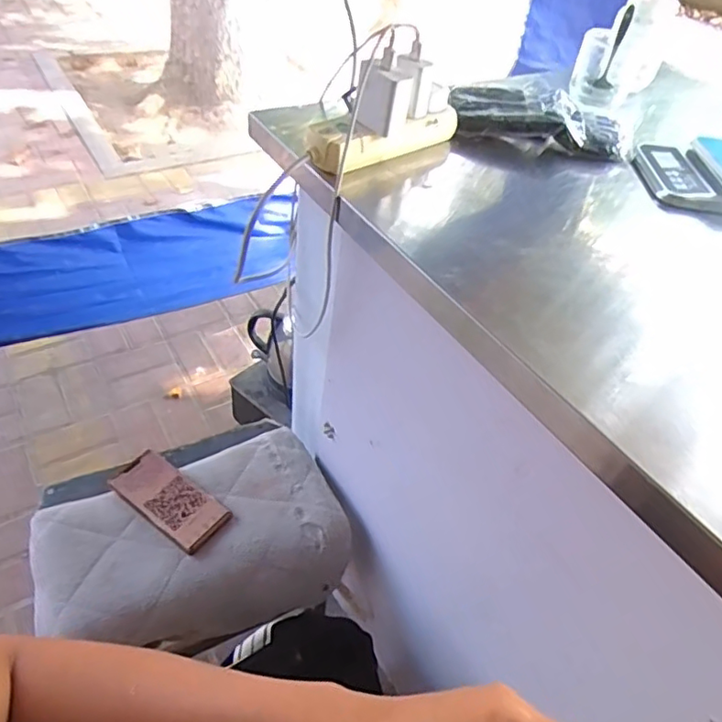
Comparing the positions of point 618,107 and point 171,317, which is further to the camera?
point 171,317

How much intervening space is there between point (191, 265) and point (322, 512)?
0.941 metres

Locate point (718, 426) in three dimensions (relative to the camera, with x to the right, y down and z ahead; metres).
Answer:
(0.377, 0.069, 0.605)

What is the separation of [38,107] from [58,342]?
1.369 meters

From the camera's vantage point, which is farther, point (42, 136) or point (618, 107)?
point (42, 136)

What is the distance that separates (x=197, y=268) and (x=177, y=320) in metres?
0.251

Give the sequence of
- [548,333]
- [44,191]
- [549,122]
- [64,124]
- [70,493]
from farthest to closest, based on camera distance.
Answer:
[64,124] > [44,191] > [70,493] > [549,122] > [548,333]

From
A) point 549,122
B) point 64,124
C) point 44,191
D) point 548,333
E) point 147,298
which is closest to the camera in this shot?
point 548,333

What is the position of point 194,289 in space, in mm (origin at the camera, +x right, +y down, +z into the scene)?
(-432, -187, 1490)

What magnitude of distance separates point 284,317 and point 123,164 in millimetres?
1709

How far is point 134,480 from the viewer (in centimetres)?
76.7

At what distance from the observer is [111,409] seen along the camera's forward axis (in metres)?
1.440

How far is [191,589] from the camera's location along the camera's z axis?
27.33 inches

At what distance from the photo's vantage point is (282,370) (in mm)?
1187

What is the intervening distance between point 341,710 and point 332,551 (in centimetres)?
49.3

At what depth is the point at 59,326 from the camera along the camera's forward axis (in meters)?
1.284

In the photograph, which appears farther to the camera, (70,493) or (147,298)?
(147,298)

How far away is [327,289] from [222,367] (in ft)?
3.460

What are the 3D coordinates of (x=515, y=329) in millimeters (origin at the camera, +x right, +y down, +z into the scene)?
(116, -24, 430)

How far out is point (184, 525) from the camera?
2.409 ft

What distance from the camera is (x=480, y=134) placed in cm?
65.3

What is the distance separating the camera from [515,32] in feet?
5.510

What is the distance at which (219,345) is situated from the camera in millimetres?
1677
